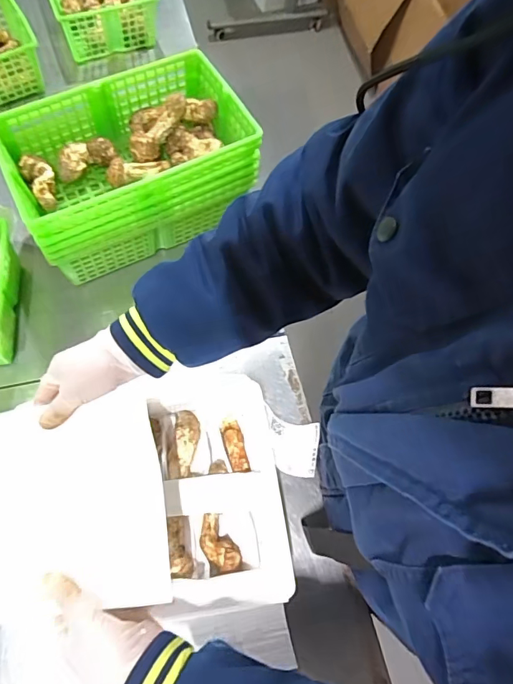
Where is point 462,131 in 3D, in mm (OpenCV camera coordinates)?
(89, -94, 209)

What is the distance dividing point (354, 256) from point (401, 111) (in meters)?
0.096

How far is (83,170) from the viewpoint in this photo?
63.3 centimetres

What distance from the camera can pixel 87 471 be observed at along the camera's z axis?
0.480m

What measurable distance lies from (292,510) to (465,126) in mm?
504

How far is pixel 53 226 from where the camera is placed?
0.523 m

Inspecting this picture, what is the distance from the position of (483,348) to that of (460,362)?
1.2cm

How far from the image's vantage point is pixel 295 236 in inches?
13.76

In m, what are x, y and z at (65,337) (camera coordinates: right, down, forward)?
(-0.305, -0.009, 0.658)

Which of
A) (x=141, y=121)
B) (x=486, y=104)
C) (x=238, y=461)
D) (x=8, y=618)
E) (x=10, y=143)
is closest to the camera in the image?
(x=486, y=104)

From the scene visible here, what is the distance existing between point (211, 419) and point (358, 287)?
26.8cm

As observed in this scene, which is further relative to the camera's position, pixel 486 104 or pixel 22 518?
pixel 22 518

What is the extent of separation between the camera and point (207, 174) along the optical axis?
60.7 centimetres

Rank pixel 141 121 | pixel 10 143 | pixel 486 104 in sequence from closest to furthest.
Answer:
pixel 486 104 → pixel 10 143 → pixel 141 121

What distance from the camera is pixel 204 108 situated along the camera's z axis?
2.141 ft

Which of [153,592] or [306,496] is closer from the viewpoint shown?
[153,592]

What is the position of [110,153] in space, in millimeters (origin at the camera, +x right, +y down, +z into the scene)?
(-231, -295, 647)

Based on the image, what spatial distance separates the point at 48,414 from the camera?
420 mm

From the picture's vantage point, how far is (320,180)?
0.325m

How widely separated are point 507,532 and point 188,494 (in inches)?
15.62

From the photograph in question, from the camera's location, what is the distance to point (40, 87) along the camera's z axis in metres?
0.835

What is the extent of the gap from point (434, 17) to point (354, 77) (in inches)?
29.68

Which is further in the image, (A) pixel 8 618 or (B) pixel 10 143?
(B) pixel 10 143
